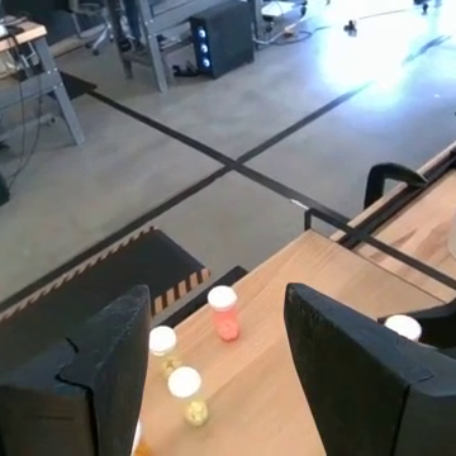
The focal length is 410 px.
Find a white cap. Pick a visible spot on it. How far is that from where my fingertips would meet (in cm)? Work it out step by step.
Where the fingertips would meet: pixel (217, 303), depth ≈ 11.0 cm
White cap: pixel (184, 379), depth ≈ 33.9 cm
Forward = object depth - fingertip depth = 33.9 - 11.0 = 22.9 cm
Right of the fingertips ≈ -0.6 cm
Down from the fingertips ≈ 10.3 cm
Total distance = √(forward² + right² + down²) = √(22.9² + (-0.6)² + 10.3²) = 25.1 cm
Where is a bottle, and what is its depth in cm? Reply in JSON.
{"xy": [221, 295], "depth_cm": 40.0}
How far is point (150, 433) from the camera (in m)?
0.37
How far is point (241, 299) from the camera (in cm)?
46.7
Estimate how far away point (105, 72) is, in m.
4.01
